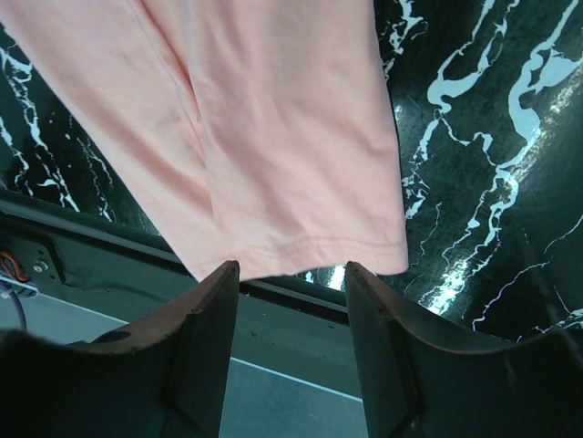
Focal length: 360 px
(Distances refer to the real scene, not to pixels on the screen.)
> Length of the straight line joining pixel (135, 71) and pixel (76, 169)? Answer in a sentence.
The distance separating pixel (135, 71) and pixel (76, 169) is roughly 12.5 cm.
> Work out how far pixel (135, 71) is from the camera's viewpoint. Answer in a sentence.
Pixel (135, 71) is at a depth of 22.0 cm.
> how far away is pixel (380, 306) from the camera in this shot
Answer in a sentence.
The scene depth at pixel (380, 306) is 9.5 cm.
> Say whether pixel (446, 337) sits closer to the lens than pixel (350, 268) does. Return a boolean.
True
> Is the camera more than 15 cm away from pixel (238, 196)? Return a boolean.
True
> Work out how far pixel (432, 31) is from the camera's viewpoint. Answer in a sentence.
The image puts pixel (432, 31) at a depth of 17.4 cm.
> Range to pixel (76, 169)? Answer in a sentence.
The z-distance from the camera to pixel (76, 169) is 29.8 cm.
